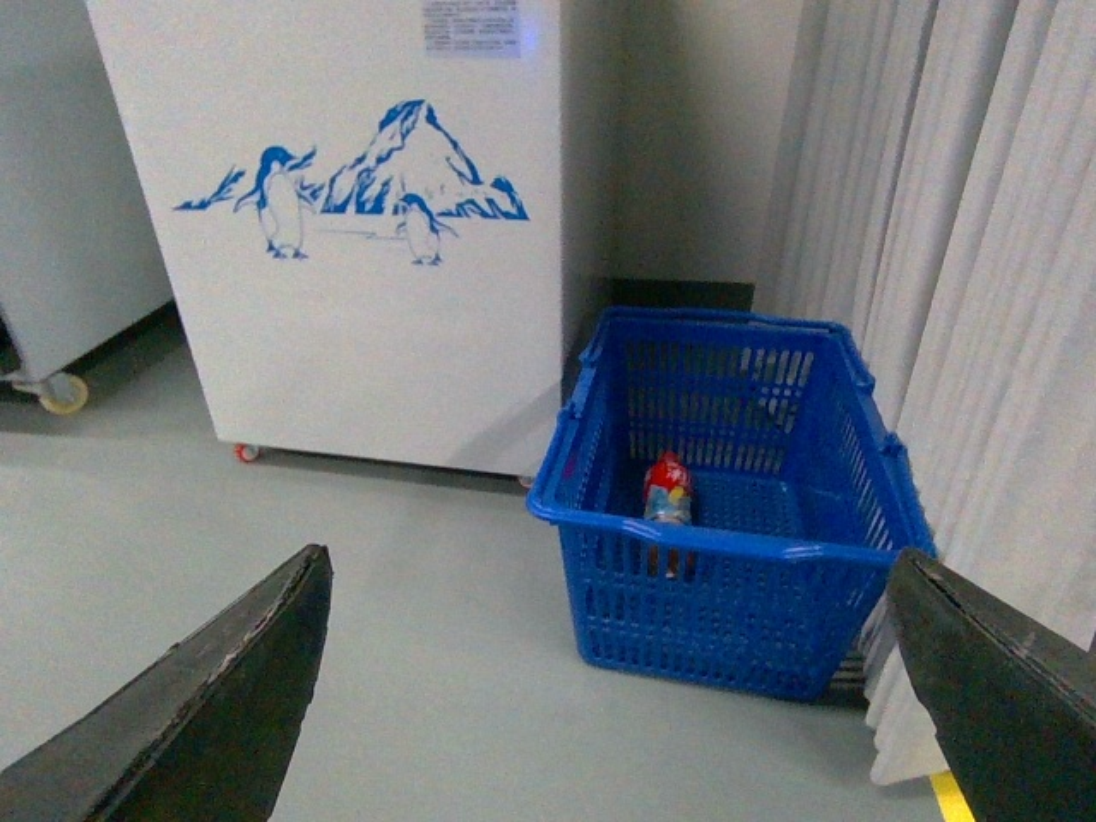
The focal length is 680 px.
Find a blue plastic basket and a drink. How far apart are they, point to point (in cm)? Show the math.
Blue plastic basket: at (720, 589), depth ≈ 62.5 cm
Drink: at (667, 488), depth ≈ 86.9 cm
Difference across the image ≈ 6.8 cm
Depth difference = 86.9 − 62.5 = 24.4 cm
Total distance = √(difference across the image² + depth difference²) = √(6.8² + 24.4²) = 25.3 cm
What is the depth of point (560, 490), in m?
0.641
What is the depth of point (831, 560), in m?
0.535
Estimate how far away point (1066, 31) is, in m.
0.400
